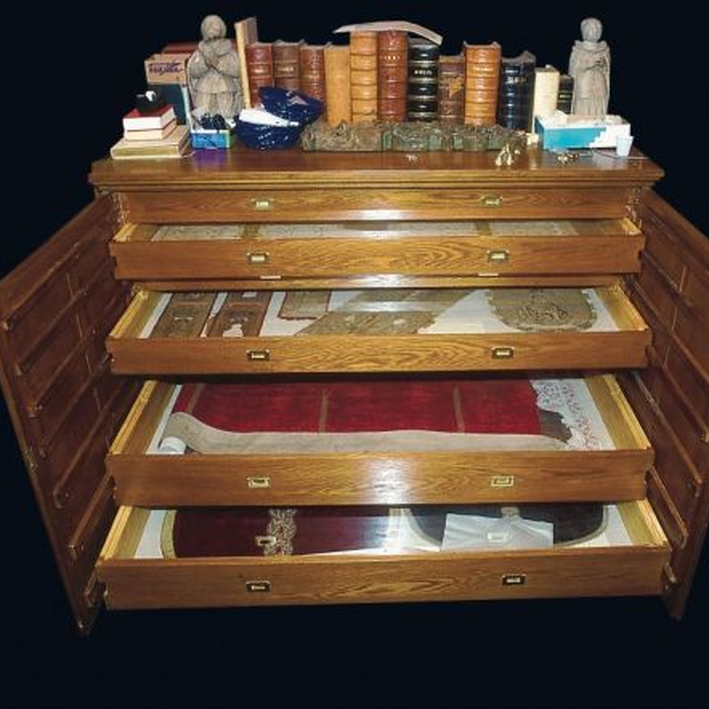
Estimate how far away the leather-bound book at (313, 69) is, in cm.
271.3
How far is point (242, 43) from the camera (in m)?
2.656
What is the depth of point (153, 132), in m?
2.535
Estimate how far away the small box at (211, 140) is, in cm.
266.2
